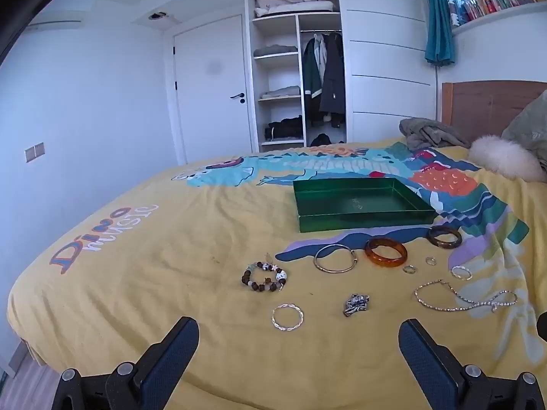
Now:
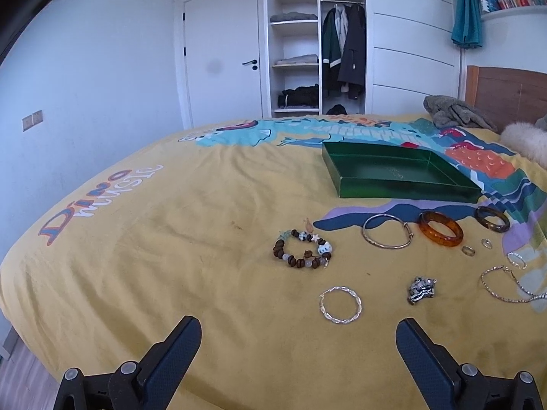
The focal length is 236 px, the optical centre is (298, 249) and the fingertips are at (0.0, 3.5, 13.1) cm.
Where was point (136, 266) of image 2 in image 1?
[139, 291]
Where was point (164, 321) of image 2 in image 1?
[161, 330]
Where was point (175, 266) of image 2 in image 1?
[168, 292]
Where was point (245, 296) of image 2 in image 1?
[218, 312]
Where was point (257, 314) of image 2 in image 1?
[226, 325]
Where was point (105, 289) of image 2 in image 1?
[116, 309]
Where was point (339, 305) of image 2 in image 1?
[286, 317]
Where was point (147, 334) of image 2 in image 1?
[149, 340]
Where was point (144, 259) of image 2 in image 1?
[145, 287]
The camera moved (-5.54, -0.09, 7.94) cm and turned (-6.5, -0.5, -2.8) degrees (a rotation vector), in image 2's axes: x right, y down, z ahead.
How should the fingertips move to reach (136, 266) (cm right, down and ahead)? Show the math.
Match in image 1: (139, 291)
Lens distortion: too large to triangulate
Depth by eye ≈ 23.9 cm
Right of the camera ≈ -19.9 cm
Down from the camera ≈ 2.1 cm
Offset = (right, down, depth) - fingertips = (-19.9, 2.1, 23.9) - (0.0, 3.5, 13.1) = (-19.9, -1.4, 10.8) cm
Between the fingers? no
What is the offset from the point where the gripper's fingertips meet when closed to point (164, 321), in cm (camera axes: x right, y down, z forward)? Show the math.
Match in image 1: (161, 330)
Lens distortion: too large to triangulate
Depth by eye ≈ 19.3 cm
Right of the camera ≈ -13.0 cm
Down from the camera ≈ 6.9 cm
Offset = (right, down, depth) - fingertips = (-13.0, 6.9, 19.3) - (0.0, 3.5, 13.1) = (-13.0, 3.4, 6.2) cm
Between the fingers? no
